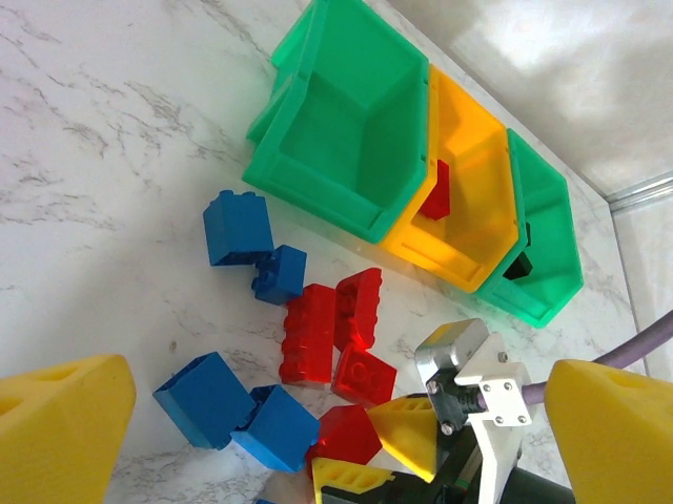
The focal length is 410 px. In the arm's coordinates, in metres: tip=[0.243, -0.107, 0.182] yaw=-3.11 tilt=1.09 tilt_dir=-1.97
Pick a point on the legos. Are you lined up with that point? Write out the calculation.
Legos: pixel (240, 226)
Going straight down, the gripper lands at: (139, 406)
Error right in the image ≈ 0.031 m
Error up in the image ≈ 0.107 m
Image right, in the arm's axes = (cos(yaw), sin(yaw)) = (cos(-3.11), sin(-3.11)) = (-1.000, -0.032)
Image up, in the arm's axes = (-sin(yaw), cos(yaw)) = (0.032, -1.000)
Move = error right × image right + error up × image up = 0.031 × (-1.000, -0.032) + 0.107 × (0.032, -1.000) = (-0.028, -0.108) m
Target = tip + move = (0.243, -0.107) + (-0.028, -0.108) = (0.215, -0.215) m
Distance to move = √((-0.028)² + (-0.108)²) = 0.112 m
Lined up (within 0.02 m)? 0.112 ≥ 0.02, so no
